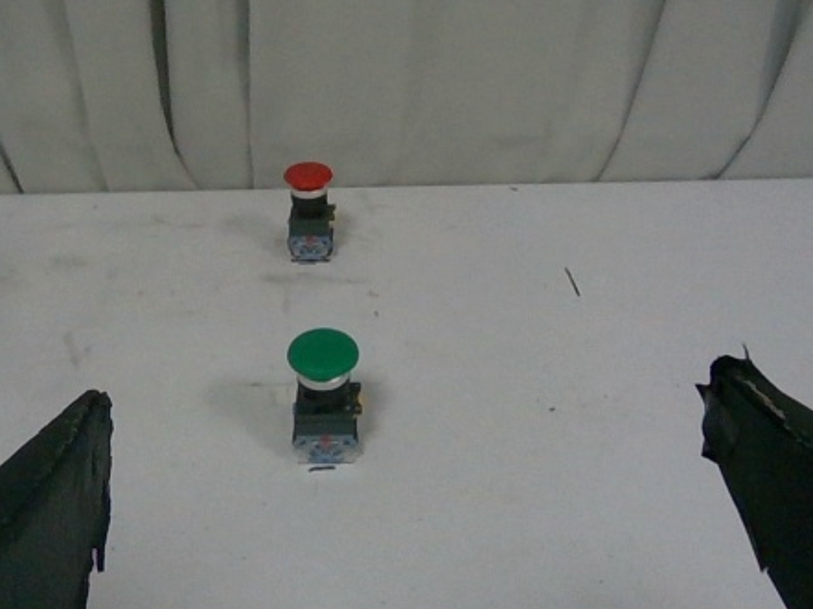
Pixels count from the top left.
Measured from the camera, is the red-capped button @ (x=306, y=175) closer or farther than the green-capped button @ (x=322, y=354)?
Farther.
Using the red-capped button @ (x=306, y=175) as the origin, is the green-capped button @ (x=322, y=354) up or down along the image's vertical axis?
Down.
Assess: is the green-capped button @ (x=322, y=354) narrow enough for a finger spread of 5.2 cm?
Yes.
